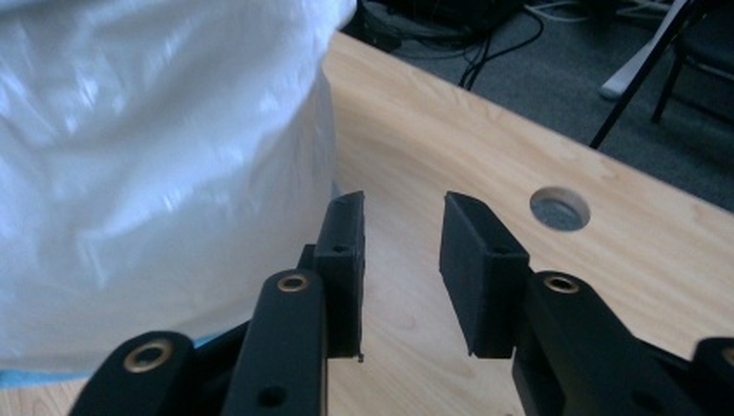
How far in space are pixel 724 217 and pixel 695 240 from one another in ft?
0.126

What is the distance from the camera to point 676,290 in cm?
27.7

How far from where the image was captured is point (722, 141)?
3.671ft

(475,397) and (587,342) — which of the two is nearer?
(587,342)

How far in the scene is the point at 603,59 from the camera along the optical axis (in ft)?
4.633

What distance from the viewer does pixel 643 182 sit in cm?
33.7

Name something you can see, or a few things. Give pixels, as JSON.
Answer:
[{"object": "clear plastic bag", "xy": [148, 163]}]

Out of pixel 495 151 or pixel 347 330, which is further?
pixel 495 151

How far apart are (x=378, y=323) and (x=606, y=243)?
197 mm

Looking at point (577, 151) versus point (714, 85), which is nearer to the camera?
point (577, 151)

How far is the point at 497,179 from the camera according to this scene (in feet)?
1.157

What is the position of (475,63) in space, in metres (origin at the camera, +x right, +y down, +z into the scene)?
(0.428, -0.568, 1.462)

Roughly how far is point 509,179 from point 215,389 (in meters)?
0.336

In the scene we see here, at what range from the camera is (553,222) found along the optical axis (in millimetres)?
322

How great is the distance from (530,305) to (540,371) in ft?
0.042

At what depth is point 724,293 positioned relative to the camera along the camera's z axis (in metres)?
0.273

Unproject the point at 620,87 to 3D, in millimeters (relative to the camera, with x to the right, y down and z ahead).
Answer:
(861, -409, 1258)

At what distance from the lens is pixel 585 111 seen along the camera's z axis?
4.109 feet
